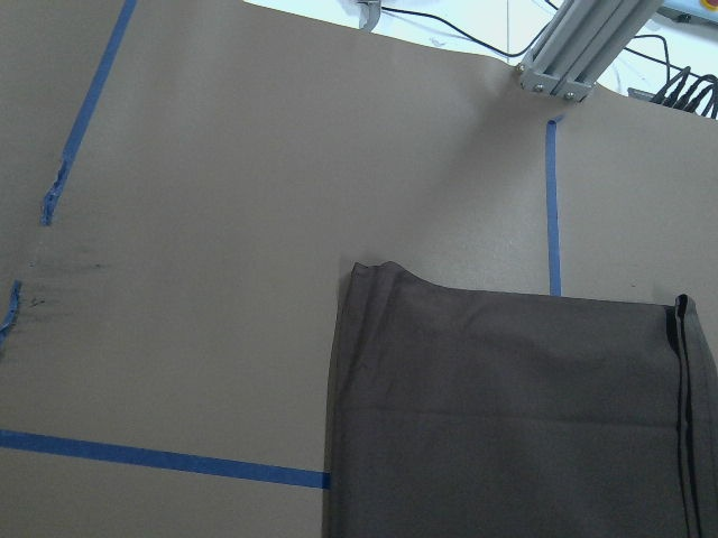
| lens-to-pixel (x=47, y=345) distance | 34.5 cm |
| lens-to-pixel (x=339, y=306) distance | 39.4 cm |
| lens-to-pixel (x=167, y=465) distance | 33.1 cm |
